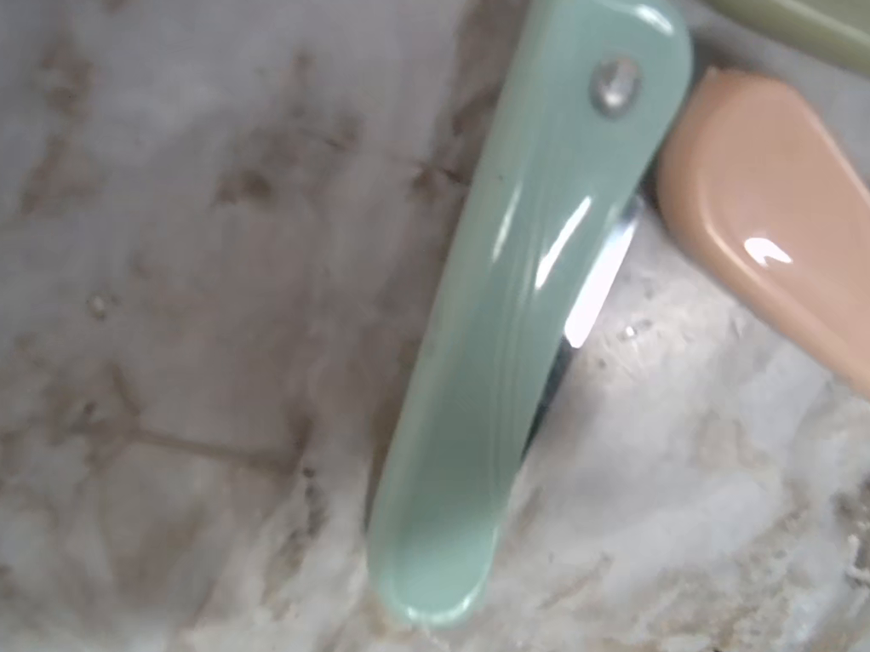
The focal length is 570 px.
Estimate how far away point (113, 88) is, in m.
0.07
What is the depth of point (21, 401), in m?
0.08
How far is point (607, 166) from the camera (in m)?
0.08
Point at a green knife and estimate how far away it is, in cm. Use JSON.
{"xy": [592, 94], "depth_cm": 7.4}
